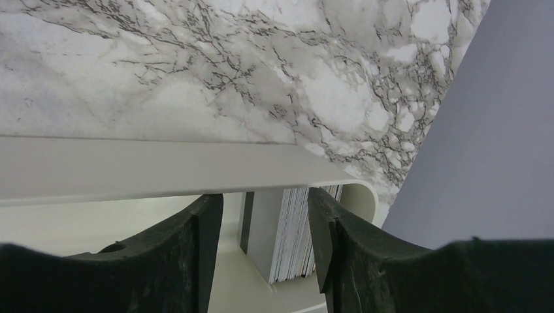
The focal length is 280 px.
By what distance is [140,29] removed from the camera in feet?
0.531

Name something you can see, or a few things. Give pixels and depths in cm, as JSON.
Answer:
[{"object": "credit cards", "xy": [296, 224], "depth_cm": 20.1}]

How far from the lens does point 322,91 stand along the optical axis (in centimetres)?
23.5

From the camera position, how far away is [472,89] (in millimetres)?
327

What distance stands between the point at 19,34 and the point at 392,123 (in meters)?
0.289

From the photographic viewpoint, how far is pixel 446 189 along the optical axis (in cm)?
33.6

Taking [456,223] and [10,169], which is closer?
[10,169]

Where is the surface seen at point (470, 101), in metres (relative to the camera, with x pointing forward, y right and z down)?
(0.328, 0.223, -0.067)

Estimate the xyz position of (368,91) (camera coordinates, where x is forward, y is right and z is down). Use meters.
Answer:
(0.259, 0.082, -0.061)

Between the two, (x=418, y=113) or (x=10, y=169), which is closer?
(x=10, y=169)

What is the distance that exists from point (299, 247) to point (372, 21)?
0.630ft

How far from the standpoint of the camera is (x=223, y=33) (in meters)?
0.184

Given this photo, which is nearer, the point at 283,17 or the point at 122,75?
the point at 122,75

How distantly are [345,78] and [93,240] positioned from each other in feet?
0.747

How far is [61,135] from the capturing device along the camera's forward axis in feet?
0.532

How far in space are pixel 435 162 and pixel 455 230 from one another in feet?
0.275

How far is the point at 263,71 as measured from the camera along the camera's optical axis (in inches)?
8.09

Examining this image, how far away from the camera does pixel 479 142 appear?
0.314m
